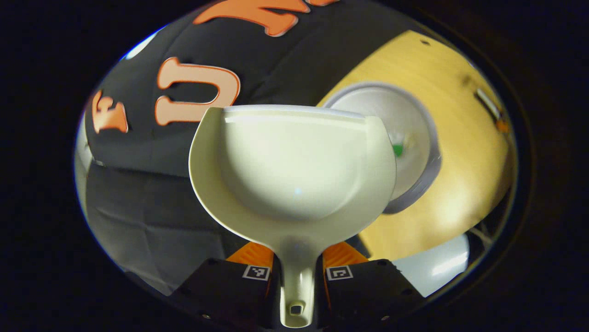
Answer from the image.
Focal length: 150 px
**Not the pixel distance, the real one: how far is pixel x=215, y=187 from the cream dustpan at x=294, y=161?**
Approx. 8.7 cm.

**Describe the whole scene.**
A fisheye view shows a cream dustpan-like scoop held in front of the camera, with orange gripper parts and two square black-and-white markers at the bottom. Behind it are a dark surface with large orange letters and a light wooden surface with a round, pale dish-like object. The corners of the picture are black.

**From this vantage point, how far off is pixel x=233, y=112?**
Approx. 14.9 cm.

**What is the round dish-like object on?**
It is on the light wooden surface.

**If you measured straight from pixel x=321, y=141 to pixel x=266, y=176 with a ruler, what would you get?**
Approx. 7.2 cm.

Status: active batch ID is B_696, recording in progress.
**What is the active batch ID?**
The active batch ID is B_696.

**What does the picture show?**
It shows a gripper holding a cream dustpan in front of a dark surface with orange letters and a light wooden surface.

